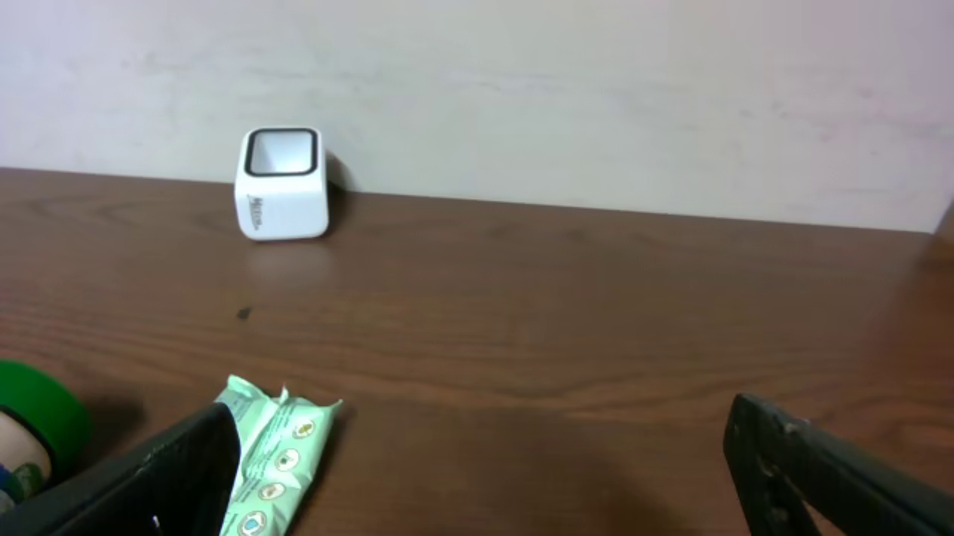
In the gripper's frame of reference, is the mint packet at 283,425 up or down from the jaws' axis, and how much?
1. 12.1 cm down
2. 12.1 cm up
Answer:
1
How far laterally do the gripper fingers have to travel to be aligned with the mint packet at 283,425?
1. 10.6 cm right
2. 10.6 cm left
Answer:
2
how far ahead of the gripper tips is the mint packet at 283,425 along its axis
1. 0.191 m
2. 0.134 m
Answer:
2
